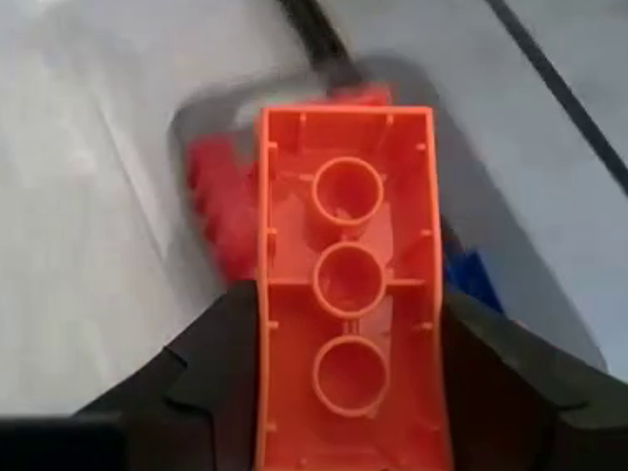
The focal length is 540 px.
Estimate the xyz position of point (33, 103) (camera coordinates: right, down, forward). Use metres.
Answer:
(-0.162, -0.076, 0.298)

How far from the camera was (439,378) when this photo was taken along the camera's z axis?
90 millimetres

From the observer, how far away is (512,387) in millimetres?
69

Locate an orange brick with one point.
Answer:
[347,320]

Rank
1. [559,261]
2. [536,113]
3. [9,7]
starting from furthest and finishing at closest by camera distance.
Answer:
1. [536,113]
2. [559,261]
3. [9,7]

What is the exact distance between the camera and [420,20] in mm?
1505

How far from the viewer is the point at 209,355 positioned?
2.81 inches

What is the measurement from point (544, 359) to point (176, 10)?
1.119 feet

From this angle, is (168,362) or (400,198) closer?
(168,362)

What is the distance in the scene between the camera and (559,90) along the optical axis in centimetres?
154.1

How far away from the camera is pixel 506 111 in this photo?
57.43 inches

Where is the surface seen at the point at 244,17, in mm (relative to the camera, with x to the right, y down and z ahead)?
(-48, -149, 360)

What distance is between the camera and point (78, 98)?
30.6 centimetres

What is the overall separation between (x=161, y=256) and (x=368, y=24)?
51.95 inches

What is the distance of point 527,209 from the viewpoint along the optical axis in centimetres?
135.3

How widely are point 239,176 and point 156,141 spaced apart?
96 millimetres

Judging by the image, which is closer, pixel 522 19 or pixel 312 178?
pixel 312 178

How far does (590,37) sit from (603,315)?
2.921 feet
